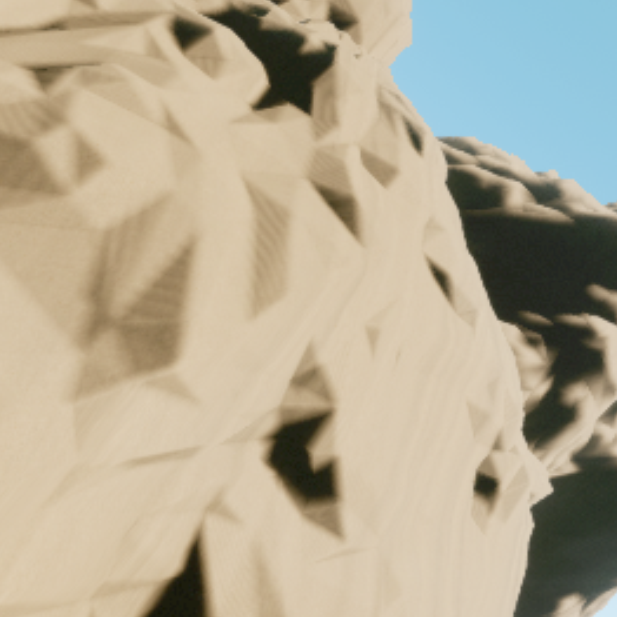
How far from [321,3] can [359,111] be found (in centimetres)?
823

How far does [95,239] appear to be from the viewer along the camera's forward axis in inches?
311

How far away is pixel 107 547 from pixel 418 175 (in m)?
8.31

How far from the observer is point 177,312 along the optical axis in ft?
24.4

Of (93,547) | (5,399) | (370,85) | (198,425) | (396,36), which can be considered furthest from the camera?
(396,36)

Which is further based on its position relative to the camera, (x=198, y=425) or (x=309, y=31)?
(x=309, y=31)

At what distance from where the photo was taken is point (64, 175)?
26.6 feet

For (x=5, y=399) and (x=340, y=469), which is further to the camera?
(x=340, y=469)

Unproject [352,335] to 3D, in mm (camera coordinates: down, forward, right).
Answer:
(410, 10193, 623)

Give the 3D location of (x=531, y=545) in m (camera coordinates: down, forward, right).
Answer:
(12.27, 37.07, 11.54)

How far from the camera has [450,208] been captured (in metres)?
14.8

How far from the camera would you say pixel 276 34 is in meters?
15.1

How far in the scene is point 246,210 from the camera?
944cm

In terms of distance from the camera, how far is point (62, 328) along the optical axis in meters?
6.93

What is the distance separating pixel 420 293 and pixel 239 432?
4263 mm

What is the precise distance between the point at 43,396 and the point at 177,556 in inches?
124

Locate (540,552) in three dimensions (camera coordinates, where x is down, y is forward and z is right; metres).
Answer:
(12.80, 37.51, 12.19)

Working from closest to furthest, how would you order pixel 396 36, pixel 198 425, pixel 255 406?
1. pixel 198 425
2. pixel 255 406
3. pixel 396 36

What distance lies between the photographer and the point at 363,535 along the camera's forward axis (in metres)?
10.6

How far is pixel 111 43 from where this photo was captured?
11.1 m

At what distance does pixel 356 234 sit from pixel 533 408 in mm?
20709

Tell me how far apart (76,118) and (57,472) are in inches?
164

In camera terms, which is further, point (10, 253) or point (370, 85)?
point (370, 85)
